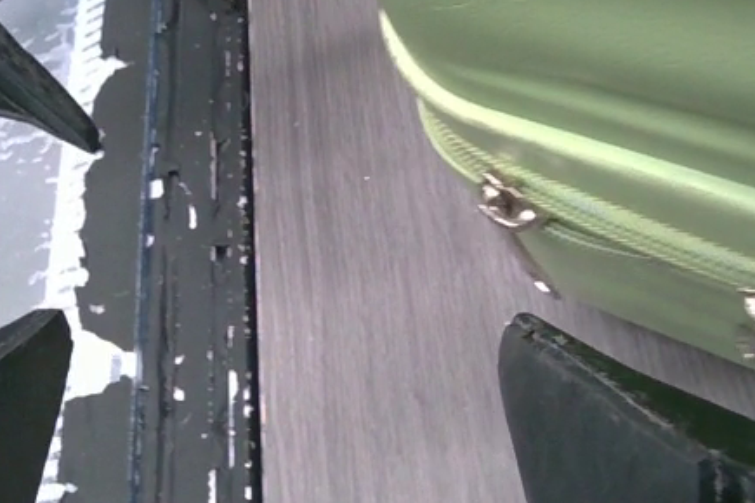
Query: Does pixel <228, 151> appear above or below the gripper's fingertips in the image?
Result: Above
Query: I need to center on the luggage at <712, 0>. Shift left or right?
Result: Right
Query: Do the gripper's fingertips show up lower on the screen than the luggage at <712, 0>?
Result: Yes
